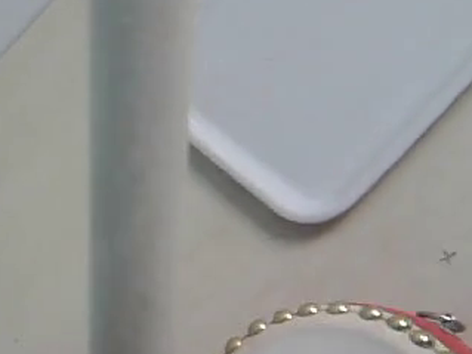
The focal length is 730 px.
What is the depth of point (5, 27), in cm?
60.0
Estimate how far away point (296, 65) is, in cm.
46.0
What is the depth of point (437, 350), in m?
0.271
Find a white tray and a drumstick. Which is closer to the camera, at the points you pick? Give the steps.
White tray: at (333, 58), depth: about 44.8 cm
Drumstick: at (142, 14), depth: about 8.7 cm
Depths: 8.7 < 44.8
Answer: drumstick
